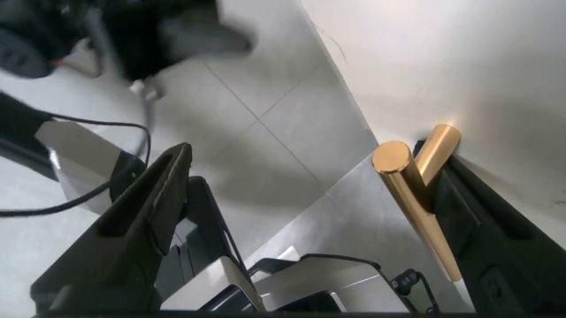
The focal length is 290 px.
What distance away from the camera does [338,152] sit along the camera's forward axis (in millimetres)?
1030

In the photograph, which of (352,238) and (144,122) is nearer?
(144,122)

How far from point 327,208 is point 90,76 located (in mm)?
847

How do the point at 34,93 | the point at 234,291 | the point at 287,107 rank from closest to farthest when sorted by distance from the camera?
the point at 234,291, the point at 34,93, the point at 287,107

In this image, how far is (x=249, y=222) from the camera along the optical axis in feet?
3.541

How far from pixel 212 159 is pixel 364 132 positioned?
1.747 ft

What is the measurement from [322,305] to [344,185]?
21.00 inches

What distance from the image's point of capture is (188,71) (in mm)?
686

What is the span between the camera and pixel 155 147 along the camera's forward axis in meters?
0.762

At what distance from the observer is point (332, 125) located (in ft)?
3.122

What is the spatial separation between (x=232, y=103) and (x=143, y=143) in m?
0.250

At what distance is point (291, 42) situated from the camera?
0.740 meters

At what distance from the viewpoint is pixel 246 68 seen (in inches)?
28.94

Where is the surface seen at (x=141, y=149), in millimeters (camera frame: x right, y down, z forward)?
(-364, -21, 741)

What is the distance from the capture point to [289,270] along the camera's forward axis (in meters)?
0.694

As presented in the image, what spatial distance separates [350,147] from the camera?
1036 mm

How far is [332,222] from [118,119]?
765mm

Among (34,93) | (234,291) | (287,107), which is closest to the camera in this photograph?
(234,291)

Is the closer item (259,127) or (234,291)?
(234,291)

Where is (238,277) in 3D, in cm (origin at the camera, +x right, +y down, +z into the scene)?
(-6.8, 18.9, 45.2)

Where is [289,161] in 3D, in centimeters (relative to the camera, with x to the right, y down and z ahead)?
(2.6, 1.1, 97.4)

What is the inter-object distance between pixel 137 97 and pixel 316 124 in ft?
1.687

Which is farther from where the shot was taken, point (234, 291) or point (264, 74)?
point (264, 74)
